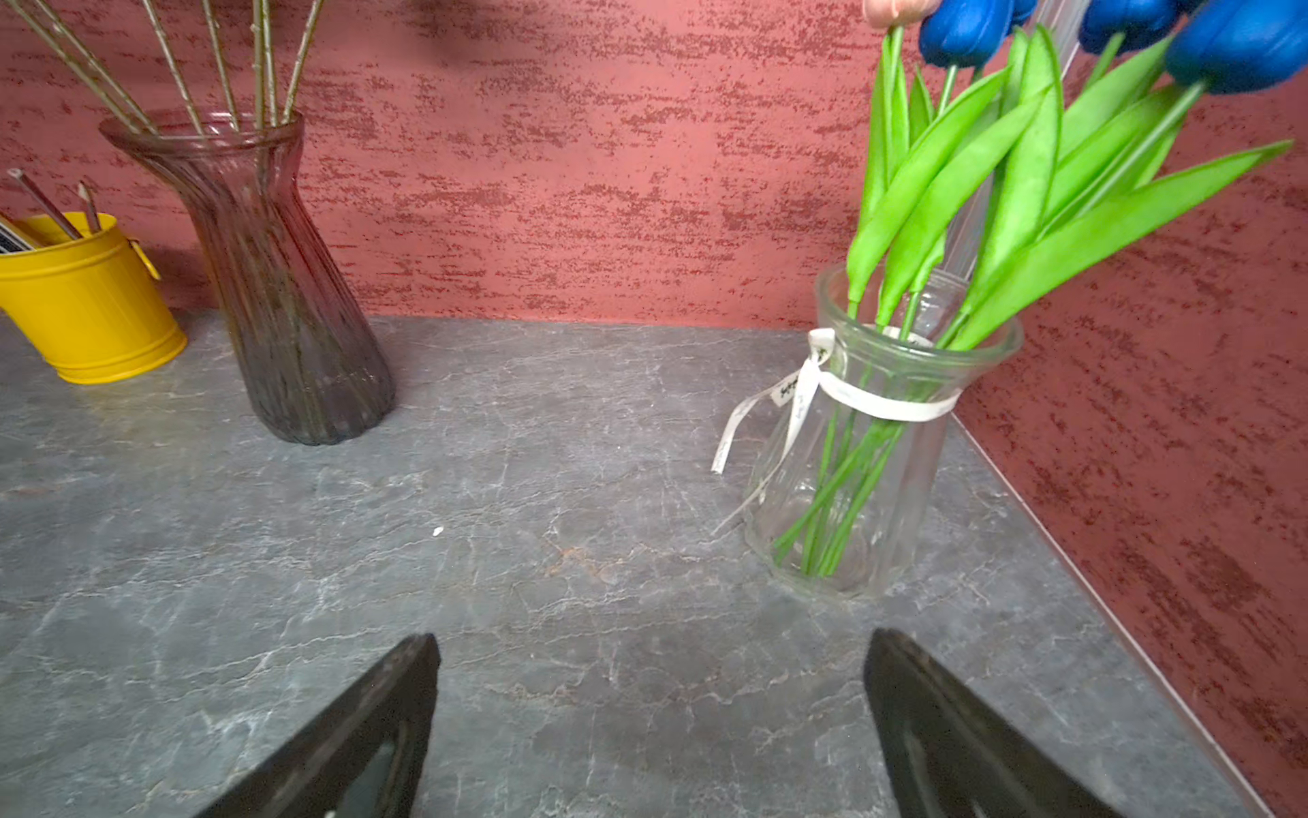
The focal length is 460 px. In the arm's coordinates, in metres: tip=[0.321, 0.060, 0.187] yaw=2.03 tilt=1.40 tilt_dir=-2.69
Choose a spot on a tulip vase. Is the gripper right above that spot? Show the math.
Tulip vase: pixel (849, 461)
Where the gripper would land: below the image
Gap right in the image ≈ 0.109 m
Gap up in the image ≈ 0.131 m
Image right, in the arm's axes = (cos(yaw), sin(yaw)) = (cos(2.03), sin(2.03)) = (-0.443, 0.896)
Image up, in the arm's axes = (-sin(yaw), cos(yaw)) = (-0.896, -0.443)
Move = gap right · image right + gap up · image up = 0.109 · (-0.443, 0.896) + 0.131 · (-0.896, -0.443) = (-0.166, 0.040) m
New position = tip + move = (0.321, 0.060) + (-0.166, 0.040) = (0.155, 0.100) m
Distance to move = √((-0.166)² + 0.040²) = 0.171 m
Lined up (within 0.02 m)? 0.171 ≥ 0.02, so no
